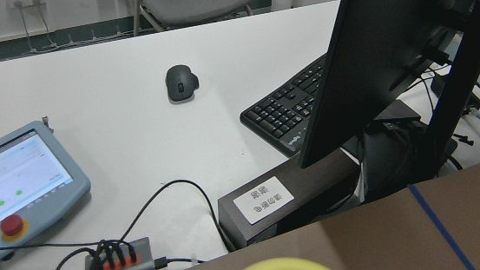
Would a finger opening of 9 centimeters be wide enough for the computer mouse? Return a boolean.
true
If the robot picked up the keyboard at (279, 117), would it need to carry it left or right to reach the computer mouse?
left
